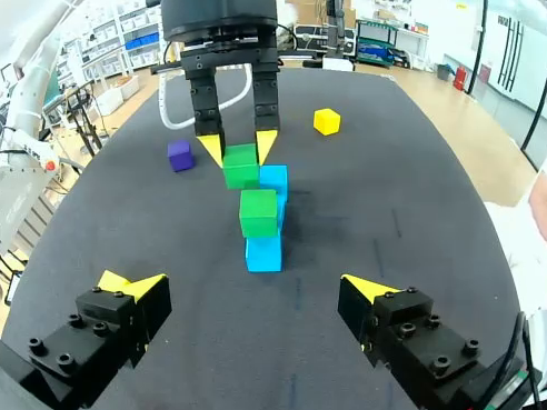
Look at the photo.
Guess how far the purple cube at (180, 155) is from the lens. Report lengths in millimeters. 300 millimeters
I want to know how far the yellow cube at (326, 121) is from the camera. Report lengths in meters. 0.342 meters
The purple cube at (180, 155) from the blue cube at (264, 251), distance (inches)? 7.3 inches
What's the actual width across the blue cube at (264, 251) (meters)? 0.030 meters
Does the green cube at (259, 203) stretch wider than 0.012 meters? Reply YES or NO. YES
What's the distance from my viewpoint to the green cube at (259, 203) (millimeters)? 190 millimeters
